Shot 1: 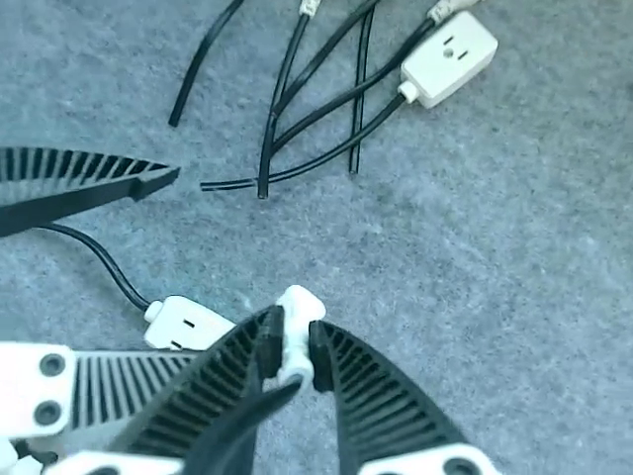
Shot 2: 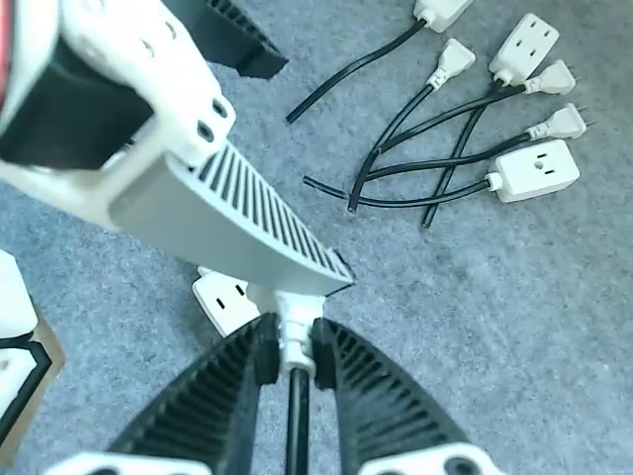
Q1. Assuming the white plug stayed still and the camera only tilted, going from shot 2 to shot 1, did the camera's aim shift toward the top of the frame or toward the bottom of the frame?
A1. toward the bottom of the frame

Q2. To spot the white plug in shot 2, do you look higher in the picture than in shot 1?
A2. no

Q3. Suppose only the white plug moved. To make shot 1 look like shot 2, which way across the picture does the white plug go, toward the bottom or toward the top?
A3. toward the bottom

